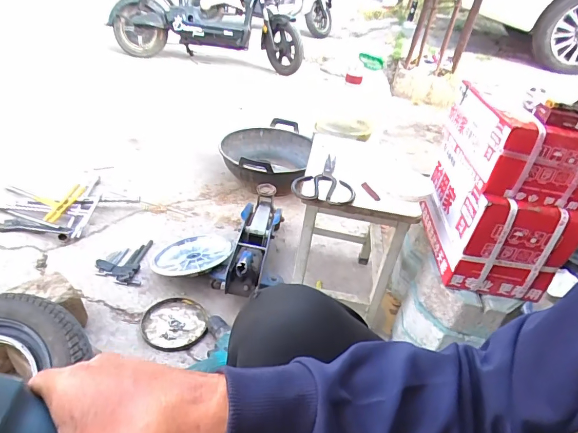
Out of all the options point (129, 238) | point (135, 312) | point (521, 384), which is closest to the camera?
point (521, 384)

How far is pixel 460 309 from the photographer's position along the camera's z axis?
786 millimetres

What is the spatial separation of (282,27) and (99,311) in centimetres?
226.6

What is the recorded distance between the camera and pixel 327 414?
0.819ft

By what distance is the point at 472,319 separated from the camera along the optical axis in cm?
79.7

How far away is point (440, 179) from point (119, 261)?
0.834 metres

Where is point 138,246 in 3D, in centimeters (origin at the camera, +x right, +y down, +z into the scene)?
(-41.7, 8.3, 111.4)

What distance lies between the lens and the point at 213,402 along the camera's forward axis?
236mm

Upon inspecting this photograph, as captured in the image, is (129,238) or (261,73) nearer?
(129,238)

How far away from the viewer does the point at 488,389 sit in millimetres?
289

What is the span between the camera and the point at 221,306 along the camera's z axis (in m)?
0.968

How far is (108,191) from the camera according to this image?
128.8cm

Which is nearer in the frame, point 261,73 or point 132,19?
point 132,19

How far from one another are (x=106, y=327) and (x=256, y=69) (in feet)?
7.113

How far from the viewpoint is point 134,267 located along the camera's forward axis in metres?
1.032

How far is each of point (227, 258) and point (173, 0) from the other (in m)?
1.759

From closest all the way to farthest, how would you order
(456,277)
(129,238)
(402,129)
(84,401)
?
(84,401), (456,277), (129,238), (402,129)

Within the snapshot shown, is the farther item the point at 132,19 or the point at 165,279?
the point at 132,19

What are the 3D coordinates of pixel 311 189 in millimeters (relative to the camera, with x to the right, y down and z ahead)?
(46, -57, 828)

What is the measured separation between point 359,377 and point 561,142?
23.21 inches

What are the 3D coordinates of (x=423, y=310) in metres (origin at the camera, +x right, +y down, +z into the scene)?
(0.283, 0.198, 0.842)

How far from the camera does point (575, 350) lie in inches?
9.73

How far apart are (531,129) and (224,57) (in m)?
2.276
